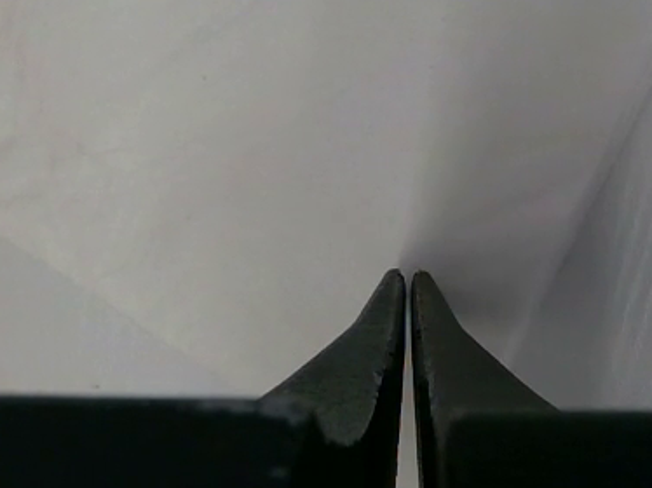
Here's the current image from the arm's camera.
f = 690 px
depth of point (70, 121) = 0.186 m
depth at point (405, 121) = 0.144 m
point (398, 290)/point (276, 105) farther from lens = Point (276, 105)
farther of point (230, 152) and point (473, 30) = Point (230, 152)
point (436, 203) depth (from camera) = 0.143 m
point (436, 203) to point (405, 121) dist = 0.019 m
